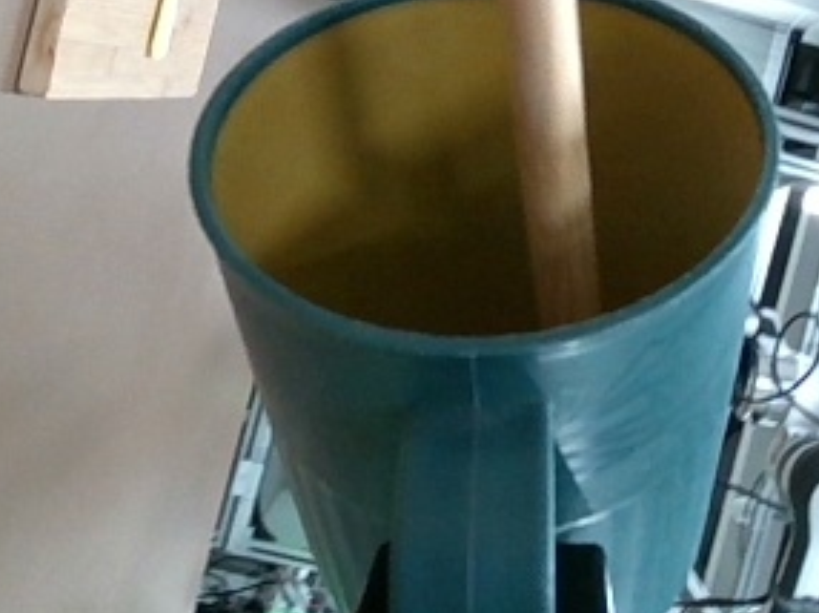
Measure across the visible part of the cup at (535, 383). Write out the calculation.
Real size ≈ 6.7 cm
Opposite edges: (281, 468), (745, 313)
Size in the image = sqrt((745 - 281)^2 + (468 - 313)^2) = 489 px
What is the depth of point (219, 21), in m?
0.797
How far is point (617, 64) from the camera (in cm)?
17.0
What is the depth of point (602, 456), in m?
0.140
